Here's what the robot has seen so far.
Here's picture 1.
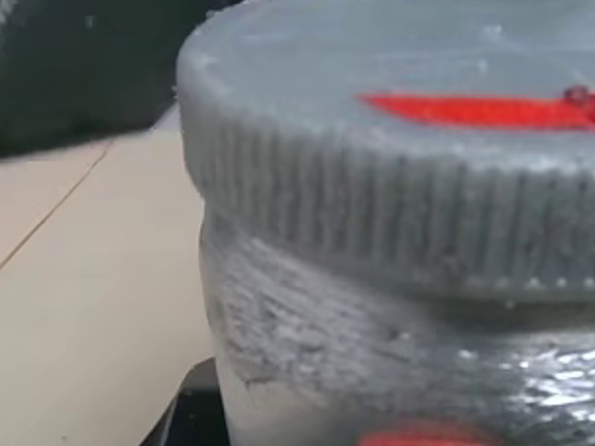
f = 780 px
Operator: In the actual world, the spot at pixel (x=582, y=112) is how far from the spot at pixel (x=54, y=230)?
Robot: About 18.8 in, straight-line.
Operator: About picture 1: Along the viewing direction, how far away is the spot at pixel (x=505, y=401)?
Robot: Around 2.0 in.
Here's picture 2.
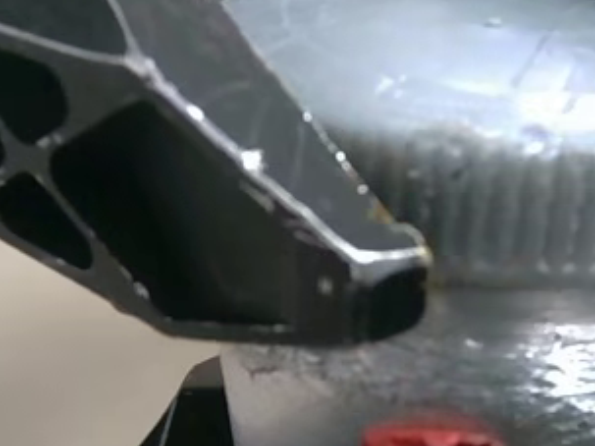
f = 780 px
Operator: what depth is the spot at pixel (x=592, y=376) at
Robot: 2.0 in from the camera.
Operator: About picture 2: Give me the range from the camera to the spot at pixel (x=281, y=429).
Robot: 2.3 in, roughly.
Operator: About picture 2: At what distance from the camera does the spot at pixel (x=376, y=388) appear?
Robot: It's roughly 2.1 in from the lens.
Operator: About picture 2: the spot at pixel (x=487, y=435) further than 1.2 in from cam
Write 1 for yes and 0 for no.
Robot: 1
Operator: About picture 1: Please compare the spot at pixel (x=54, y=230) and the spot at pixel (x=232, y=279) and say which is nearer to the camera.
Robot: The spot at pixel (x=232, y=279) is nearer the lens.
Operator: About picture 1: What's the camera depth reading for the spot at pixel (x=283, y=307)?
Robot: 2.2 in from the camera.
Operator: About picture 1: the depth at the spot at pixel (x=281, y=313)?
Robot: Approximately 2.2 in.
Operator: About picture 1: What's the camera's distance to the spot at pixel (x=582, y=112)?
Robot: About 2.1 in from the camera.
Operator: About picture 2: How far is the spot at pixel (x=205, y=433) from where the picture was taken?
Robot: Approximately 2.7 in.
